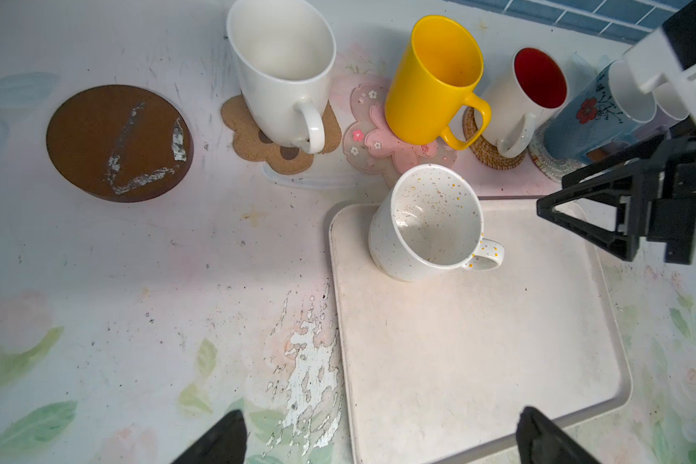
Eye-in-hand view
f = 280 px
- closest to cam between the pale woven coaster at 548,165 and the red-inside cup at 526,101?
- the red-inside cup
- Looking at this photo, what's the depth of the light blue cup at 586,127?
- around 35.5 centimeters
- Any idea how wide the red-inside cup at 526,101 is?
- around 7.5 centimeters
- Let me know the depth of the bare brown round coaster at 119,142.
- around 25.5 centimeters
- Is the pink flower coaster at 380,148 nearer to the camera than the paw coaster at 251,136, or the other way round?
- the paw coaster
